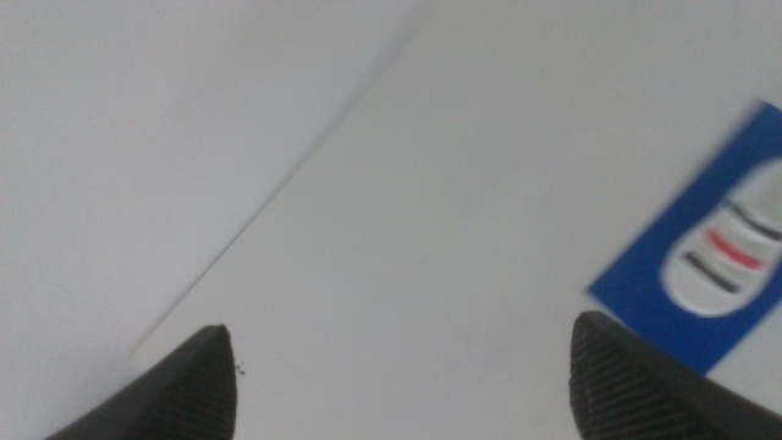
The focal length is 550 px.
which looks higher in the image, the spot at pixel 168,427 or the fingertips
the fingertips
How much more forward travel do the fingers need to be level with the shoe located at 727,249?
247 mm
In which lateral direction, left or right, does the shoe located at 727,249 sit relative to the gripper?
right
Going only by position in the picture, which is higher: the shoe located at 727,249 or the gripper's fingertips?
the shoe located at 727,249
